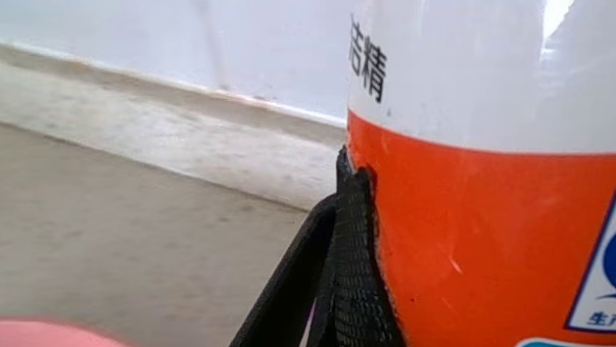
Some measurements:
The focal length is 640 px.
Please tell me the depth of pixel (91, 10) as seen from the camera. Answer: 32.5 centimetres
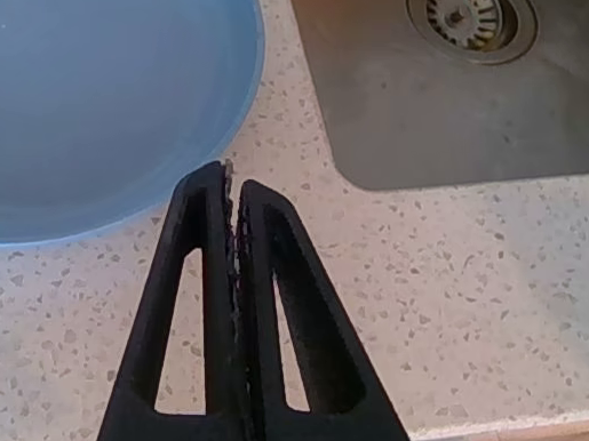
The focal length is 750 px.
Please tell me the depth of the light-blue plate at (9, 45) as seen from the camera. Answer: 29.4 centimetres
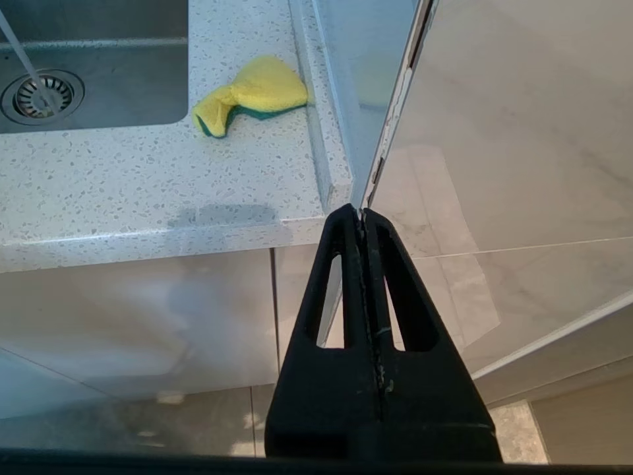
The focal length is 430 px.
Please tell me the depth of the crumpled yellow sponge at (253, 92) as seen from the camera. Answer: 37.1 centimetres
